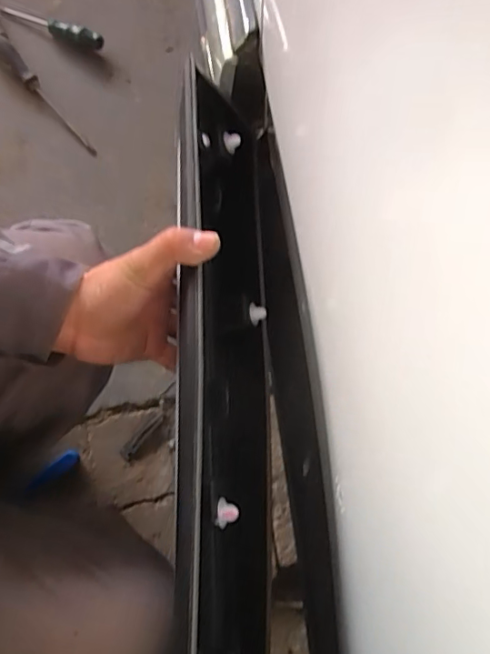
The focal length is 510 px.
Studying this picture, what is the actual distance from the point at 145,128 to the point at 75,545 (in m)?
0.679

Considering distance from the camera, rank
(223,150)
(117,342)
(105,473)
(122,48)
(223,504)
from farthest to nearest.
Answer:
(122,48), (105,473), (223,150), (117,342), (223,504)

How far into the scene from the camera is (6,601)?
33.2cm

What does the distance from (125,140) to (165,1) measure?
0.934 feet

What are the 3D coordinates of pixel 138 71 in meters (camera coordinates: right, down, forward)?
(-0.188, -0.444, 0.861)

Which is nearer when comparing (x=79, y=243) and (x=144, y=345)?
(x=144, y=345)

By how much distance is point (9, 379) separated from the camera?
0.405 meters

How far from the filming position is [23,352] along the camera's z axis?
344 millimetres

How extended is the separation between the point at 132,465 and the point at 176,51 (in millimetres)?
696

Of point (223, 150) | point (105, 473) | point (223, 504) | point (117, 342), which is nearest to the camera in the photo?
point (223, 504)

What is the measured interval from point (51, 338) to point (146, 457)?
16.27 inches

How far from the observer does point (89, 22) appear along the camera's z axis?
0.843 meters

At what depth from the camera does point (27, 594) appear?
13.22 inches

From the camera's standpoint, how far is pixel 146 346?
1.279ft

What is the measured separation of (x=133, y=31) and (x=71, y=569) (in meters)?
0.866

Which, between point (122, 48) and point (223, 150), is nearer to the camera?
point (223, 150)

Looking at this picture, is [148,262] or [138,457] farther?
[138,457]

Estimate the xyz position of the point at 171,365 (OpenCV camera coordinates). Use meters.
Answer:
(-0.060, 0.029, 0.400)

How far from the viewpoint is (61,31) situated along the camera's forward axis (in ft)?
2.736

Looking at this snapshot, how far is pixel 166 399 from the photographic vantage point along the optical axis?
731 millimetres

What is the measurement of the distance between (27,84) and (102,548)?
2.438 feet

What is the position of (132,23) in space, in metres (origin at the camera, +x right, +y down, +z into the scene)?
(-0.203, -0.539, 0.875)

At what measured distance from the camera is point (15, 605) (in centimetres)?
33.0
